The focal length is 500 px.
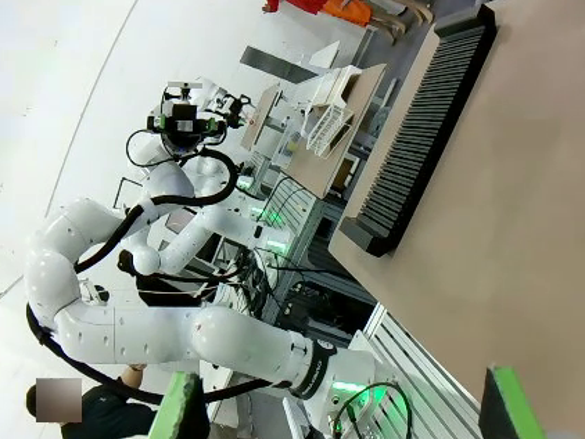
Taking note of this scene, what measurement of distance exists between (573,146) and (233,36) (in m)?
4.770

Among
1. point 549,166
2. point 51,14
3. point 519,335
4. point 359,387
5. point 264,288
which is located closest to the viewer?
point 519,335

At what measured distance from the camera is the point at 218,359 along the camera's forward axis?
870 mm

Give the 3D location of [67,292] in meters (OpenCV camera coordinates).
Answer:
(-0.422, 0.133, 0.859)

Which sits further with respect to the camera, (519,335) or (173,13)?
(173,13)

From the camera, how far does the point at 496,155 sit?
651 mm

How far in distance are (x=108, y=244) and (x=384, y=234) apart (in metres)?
0.561

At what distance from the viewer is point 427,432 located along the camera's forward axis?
2.535 ft

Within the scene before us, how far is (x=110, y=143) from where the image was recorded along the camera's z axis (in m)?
4.904

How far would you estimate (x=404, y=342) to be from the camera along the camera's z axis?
3.209 feet

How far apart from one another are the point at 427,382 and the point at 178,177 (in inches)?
27.14

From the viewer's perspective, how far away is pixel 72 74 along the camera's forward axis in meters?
4.611

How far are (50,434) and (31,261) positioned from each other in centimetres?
271.6

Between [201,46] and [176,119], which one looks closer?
[176,119]

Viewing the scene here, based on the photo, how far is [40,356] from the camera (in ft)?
12.121

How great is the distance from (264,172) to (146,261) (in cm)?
200.7

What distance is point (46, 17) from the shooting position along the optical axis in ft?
14.366

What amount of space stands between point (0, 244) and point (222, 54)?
318.4 cm

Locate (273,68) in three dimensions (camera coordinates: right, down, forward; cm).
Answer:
(-9.5, -71.9, 230.3)

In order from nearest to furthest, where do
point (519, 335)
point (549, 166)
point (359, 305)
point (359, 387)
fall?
point (519, 335)
point (549, 166)
point (359, 387)
point (359, 305)

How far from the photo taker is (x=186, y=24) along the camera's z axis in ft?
15.442

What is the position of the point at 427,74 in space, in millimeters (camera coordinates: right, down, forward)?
(266, -292, 940)
